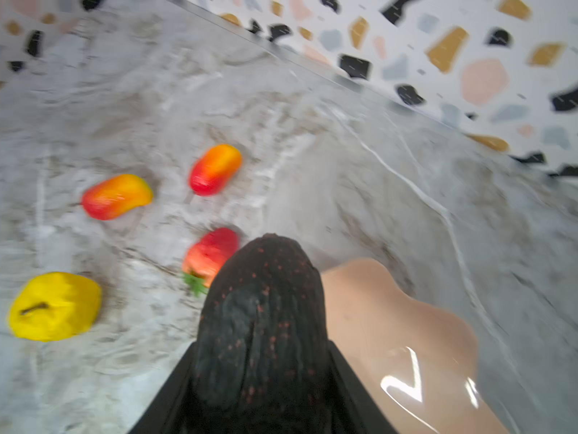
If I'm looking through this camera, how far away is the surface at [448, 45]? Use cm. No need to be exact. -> 35 centimetres
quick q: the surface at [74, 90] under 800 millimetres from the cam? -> Yes
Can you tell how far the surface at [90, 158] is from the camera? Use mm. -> 327 millimetres
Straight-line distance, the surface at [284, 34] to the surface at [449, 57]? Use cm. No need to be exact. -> 26 centimetres
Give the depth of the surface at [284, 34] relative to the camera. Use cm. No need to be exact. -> 44 centimetres
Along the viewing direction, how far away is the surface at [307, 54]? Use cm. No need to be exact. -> 45 centimetres
